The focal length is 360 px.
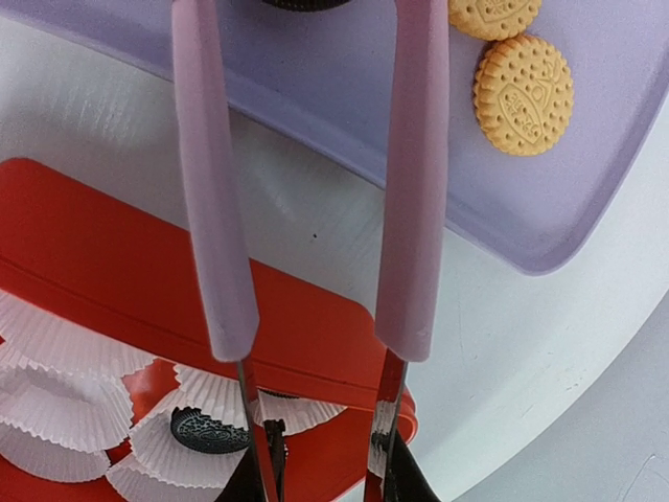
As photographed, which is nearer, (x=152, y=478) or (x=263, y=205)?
(x=263, y=205)

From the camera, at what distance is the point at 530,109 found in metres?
0.114

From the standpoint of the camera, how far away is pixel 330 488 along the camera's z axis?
0.142m

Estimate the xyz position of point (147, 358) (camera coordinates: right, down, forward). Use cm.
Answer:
(-6.6, 3.9, 11.8)

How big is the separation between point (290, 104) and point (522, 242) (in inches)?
4.94

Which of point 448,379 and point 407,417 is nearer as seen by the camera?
point 407,417

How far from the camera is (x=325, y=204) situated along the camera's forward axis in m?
0.129

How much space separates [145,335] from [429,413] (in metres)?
0.207

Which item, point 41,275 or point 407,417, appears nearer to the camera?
point 41,275

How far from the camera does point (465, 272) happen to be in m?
0.163

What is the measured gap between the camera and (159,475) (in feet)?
0.485

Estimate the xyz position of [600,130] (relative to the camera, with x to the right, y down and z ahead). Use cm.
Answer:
(13.7, -6.1, 13.6)

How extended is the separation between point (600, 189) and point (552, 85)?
0.258 feet

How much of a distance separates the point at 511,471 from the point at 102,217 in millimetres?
482

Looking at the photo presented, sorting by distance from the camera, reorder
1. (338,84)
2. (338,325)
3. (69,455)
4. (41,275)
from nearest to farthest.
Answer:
(41,275) → (338,84) → (338,325) → (69,455)

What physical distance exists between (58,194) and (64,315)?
0.050 m

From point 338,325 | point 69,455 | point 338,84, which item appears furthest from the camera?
point 69,455

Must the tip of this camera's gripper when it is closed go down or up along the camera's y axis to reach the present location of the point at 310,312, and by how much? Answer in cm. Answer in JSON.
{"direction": "up", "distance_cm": 3.1}

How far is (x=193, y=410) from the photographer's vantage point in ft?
0.496

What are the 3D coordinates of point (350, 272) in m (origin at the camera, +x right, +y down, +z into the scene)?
(0.010, 0.008, 0.147)

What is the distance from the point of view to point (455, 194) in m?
0.136

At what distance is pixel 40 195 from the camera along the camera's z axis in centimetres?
8.4

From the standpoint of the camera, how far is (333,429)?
157mm

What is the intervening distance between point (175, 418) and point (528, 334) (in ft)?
0.705

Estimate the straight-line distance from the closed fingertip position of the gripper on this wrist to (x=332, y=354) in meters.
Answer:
0.027

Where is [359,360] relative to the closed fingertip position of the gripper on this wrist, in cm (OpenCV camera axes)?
(1.1, -1.6, 2.3)

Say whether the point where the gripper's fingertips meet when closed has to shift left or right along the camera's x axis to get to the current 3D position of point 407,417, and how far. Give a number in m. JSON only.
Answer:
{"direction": "right", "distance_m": 0.028}
